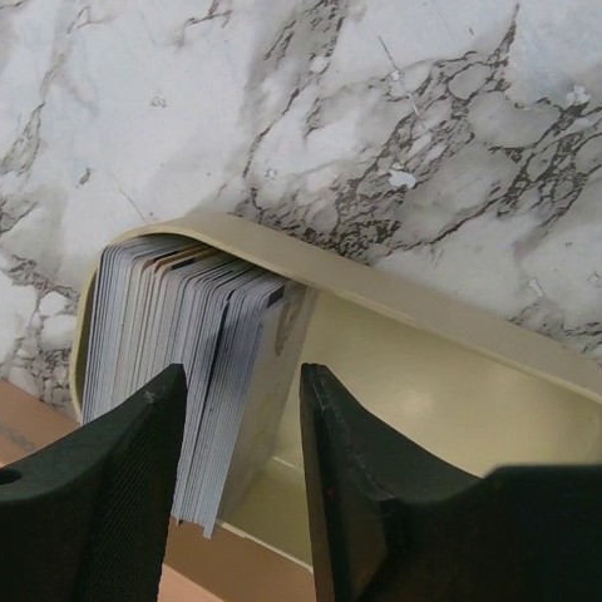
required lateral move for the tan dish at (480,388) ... Right
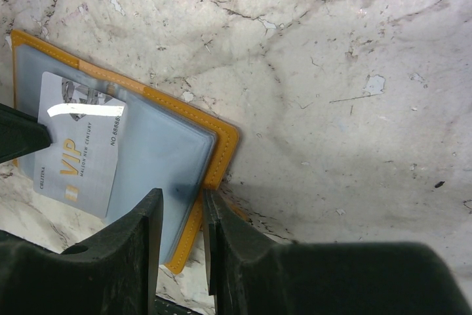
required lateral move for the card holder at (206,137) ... Right
